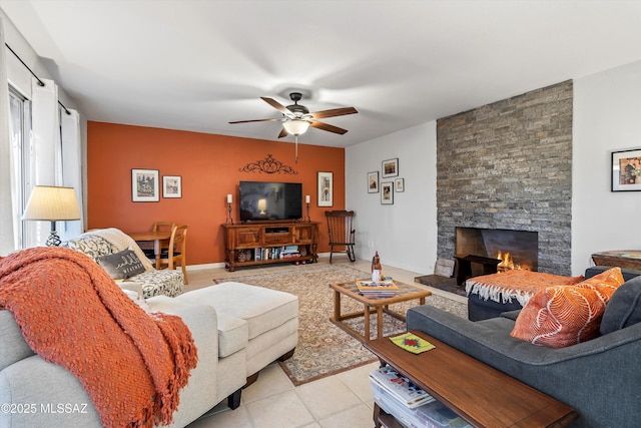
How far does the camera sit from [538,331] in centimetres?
122

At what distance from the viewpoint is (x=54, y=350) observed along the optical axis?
3.05ft

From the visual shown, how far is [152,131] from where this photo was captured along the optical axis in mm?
5176

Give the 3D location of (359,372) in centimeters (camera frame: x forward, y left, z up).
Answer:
(215, -27, -110)

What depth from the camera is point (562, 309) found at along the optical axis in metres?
1.17

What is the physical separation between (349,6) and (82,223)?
4.18 metres

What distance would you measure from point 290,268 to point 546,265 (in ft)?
12.4

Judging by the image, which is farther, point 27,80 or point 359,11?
point 27,80

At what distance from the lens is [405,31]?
2342mm

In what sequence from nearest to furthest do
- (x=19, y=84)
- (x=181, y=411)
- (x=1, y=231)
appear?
(x=181, y=411) → (x=1, y=231) → (x=19, y=84)

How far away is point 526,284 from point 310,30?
8.76 ft

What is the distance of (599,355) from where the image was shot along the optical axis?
0.91 meters

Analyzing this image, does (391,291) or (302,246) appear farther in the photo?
(302,246)

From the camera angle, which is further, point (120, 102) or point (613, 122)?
point (120, 102)

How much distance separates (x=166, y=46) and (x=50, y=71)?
1.44 metres

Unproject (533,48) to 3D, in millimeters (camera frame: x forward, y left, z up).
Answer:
(2613, -1793, 1392)

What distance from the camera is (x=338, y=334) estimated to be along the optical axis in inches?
107

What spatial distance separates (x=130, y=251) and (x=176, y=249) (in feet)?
5.76

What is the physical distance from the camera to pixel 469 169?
436 centimetres

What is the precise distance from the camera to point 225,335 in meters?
1.64

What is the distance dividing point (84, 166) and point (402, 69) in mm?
4559

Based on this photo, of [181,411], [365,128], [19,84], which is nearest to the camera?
[181,411]

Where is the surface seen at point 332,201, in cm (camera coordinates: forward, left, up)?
(689, -26, 27)
